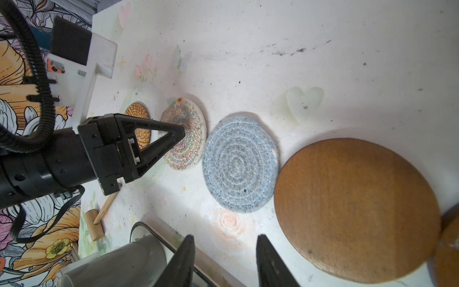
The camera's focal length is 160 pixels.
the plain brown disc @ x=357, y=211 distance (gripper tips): 0.112 m.
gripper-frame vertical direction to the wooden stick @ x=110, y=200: Down.
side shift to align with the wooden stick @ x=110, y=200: Left 0.267 m.
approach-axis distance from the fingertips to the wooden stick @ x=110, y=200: 0.233 m.
